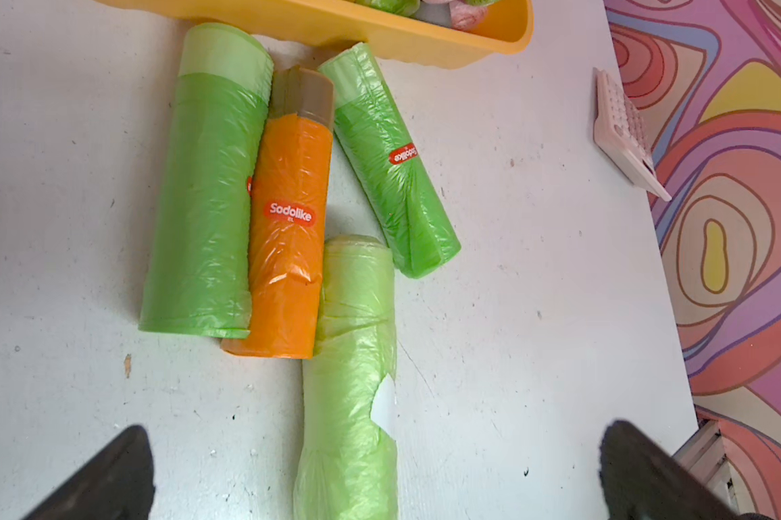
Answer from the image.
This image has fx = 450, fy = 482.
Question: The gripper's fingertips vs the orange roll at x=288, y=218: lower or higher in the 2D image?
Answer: lower

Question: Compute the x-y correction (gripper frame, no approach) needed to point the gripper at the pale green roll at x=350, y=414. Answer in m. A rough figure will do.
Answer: 0.01 left / 0.11 down

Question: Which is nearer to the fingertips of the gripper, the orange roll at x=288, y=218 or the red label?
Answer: orange roll

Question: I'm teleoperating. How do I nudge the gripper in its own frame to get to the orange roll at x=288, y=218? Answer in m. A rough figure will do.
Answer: 0.04 left / 0.03 down / 0.14 forward

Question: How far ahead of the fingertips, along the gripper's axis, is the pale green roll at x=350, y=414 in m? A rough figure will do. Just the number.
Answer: 0.09

